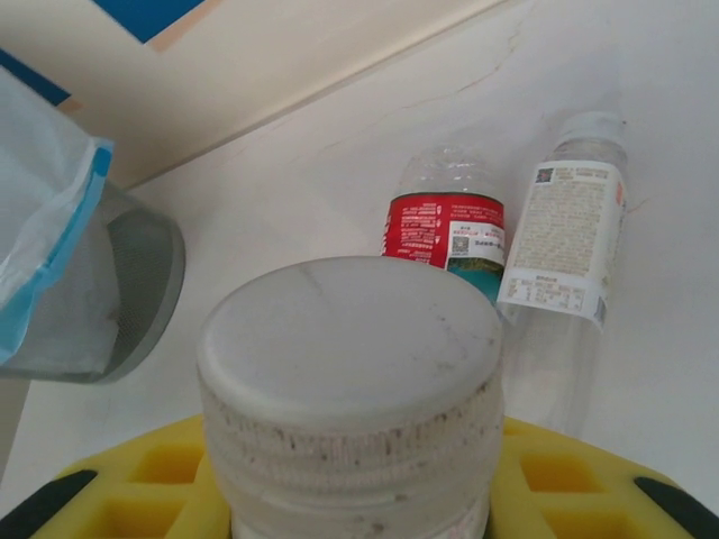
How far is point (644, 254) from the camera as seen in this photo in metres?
0.259

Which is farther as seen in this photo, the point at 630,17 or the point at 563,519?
the point at 630,17

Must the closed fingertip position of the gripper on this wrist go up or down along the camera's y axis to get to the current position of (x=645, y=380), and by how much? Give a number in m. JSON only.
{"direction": "down", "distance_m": 0.026}

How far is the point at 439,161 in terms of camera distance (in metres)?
0.294

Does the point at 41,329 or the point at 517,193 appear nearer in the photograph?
the point at 517,193

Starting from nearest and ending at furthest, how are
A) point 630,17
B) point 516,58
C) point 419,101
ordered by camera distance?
point 630,17, point 516,58, point 419,101

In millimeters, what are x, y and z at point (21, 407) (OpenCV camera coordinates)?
(-429, 176, 559)

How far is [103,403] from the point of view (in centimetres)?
47.3

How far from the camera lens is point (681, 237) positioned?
0.827 ft

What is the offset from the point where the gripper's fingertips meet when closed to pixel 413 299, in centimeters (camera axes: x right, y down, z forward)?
(0.7, -2.9, -2.7)

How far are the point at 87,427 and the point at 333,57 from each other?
0.474 m

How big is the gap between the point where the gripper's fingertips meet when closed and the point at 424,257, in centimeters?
19.2

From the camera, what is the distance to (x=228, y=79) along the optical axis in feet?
1.574

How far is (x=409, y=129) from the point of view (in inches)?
15.25

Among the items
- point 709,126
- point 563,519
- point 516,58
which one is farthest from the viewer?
point 516,58

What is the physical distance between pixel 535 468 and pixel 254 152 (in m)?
0.478

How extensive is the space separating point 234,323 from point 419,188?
0.245 metres

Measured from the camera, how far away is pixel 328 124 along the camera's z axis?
1.463ft

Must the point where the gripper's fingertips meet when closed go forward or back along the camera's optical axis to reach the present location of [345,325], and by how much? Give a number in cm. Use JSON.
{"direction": "back", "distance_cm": 3.3}

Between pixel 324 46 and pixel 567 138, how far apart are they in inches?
11.38

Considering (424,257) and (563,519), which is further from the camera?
(424,257)

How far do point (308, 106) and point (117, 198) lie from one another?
22.4cm

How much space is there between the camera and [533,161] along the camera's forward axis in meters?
0.316

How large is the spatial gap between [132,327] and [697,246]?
0.473 meters

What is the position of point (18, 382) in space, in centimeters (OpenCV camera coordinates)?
(-45.4, 15.1, 58.6)

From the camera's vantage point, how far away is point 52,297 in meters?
0.375

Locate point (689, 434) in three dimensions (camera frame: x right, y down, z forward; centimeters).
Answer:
(16.7, 8.3, 22.0)
